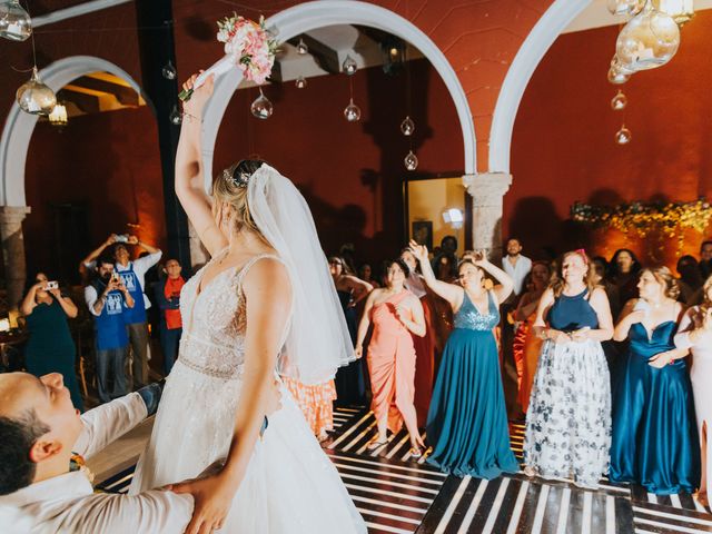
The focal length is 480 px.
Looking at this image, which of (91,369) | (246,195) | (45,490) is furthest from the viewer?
(91,369)

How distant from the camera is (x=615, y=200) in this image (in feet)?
22.5

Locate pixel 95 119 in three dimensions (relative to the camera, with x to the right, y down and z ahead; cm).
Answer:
(-542, -306, 995)

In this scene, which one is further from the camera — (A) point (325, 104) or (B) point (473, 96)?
(A) point (325, 104)

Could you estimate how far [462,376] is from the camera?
3.57 metres

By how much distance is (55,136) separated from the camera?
1020 cm

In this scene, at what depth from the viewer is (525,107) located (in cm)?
730

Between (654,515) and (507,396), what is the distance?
191 cm

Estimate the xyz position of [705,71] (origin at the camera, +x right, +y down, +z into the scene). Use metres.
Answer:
(4.59, -2.56, 6.28)

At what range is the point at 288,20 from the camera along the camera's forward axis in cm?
539

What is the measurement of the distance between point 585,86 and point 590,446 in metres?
5.58

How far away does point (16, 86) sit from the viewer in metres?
7.11

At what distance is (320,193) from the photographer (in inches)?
354

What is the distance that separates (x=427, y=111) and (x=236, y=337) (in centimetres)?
727

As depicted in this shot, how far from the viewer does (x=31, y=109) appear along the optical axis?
3.15m

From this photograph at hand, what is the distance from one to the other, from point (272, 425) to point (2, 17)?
2.66 m

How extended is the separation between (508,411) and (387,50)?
5714 millimetres

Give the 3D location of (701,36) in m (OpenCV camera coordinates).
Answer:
(4.49, -3.00, 6.23)

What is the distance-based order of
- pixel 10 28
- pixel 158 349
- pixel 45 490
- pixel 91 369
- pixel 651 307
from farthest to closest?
1. pixel 158 349
2. pixel 91 369
3. pixel 651 307
4. pixel 10 28
5. pixel 45 490

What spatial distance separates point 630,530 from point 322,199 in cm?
717

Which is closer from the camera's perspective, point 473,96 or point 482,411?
point 482,411

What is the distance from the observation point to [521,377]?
14.2ft

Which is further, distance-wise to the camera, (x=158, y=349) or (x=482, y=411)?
(x=158, y=349)
